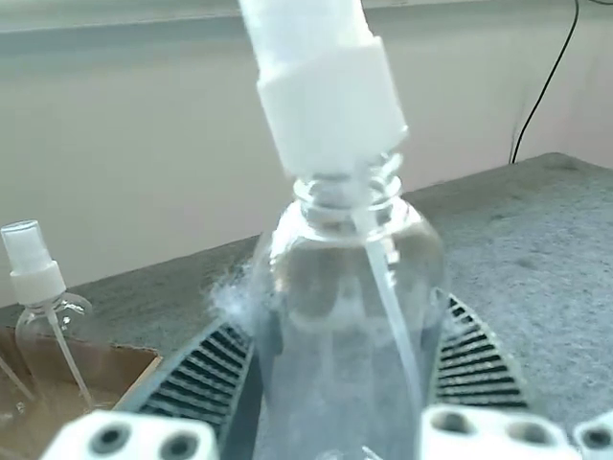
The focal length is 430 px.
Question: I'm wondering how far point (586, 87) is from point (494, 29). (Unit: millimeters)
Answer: ~251 millimeters

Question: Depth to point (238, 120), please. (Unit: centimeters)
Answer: ~46.9 centimeters

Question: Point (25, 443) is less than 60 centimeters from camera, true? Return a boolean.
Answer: true

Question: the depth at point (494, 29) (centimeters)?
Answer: ~59.1 centimeters

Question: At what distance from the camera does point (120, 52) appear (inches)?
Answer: ~15.5 inches

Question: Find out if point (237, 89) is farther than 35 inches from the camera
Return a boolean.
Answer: false

